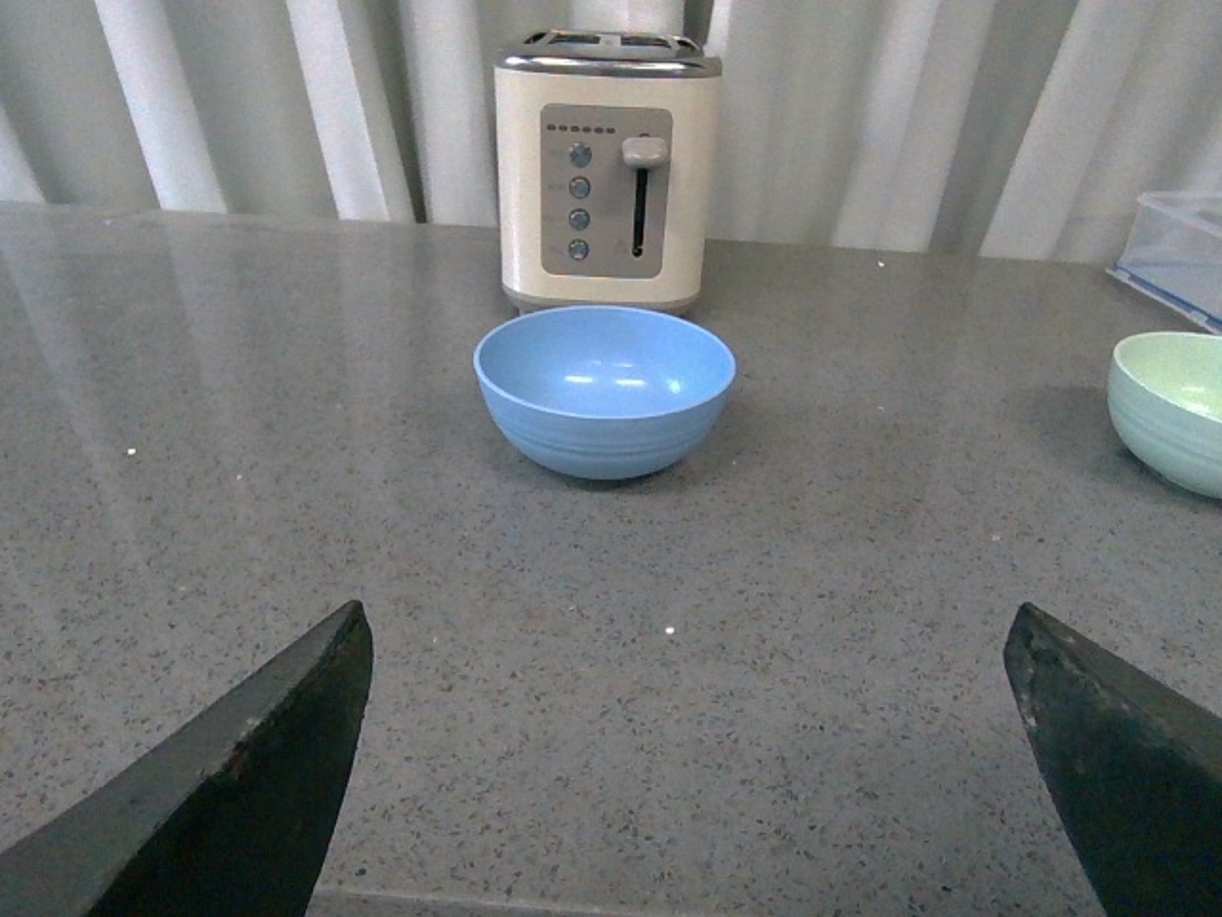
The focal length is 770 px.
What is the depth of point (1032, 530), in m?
0.376
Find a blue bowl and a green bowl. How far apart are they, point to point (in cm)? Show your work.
Blue bowl: pixel (606, 392), depth ≈ 45.7 cm
Green bowl: pixel (1175, 409), depth ≈ 38.0 cm
Difference in the image plane ≈ 28.8 cm
Depth difference = 45.7 - 38.0 = 7.7 cm
Distance = √(difference in the image plane² + depth difference²) = √(28.8² + 7.7²) = 29.8 cm
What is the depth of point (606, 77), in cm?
47.1
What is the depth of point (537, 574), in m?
0.332
